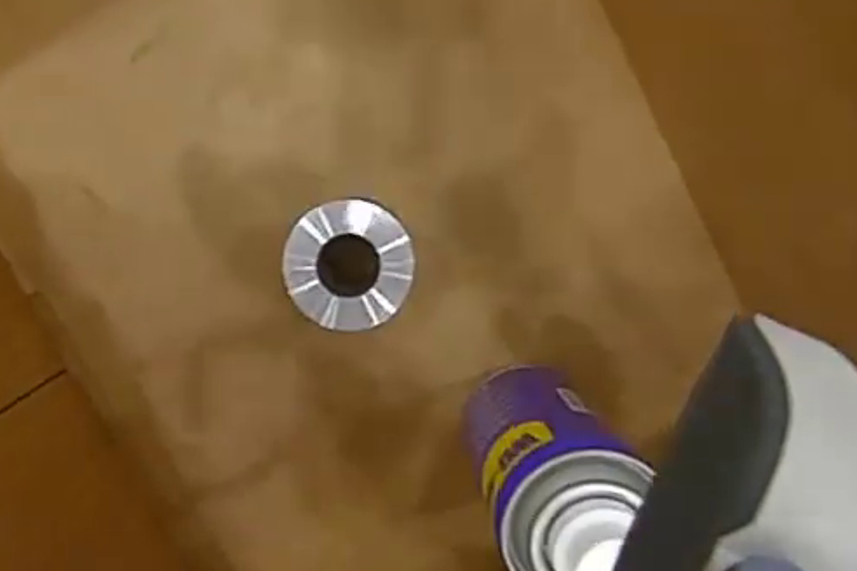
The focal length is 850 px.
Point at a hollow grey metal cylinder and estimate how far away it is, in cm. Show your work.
Pixel: (350, 258)
Endpoints: (349, 199), (349, 331)
Apparent size = 331 - 199 = 132 px
Physical size: about 4.2 cm
Distance = focal length * physical size / apparent size = 850 * 4.2 / 132 = 27.0 cm
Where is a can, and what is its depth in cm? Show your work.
Pixel: (560, 483)
Endpoints: (496, 542), (609, 431)
Apparent size = sqrt((609 - 496)^2 + (542 - 431)^2) = 158 px
Physical size: about 4.0 cm
Distance = focal length * physical size / apparent size = 850 * 4.0 / 158 = 21.5 cm
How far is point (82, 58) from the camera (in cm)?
29.1
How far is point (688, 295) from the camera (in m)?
0.287
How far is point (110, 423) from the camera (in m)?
0.311
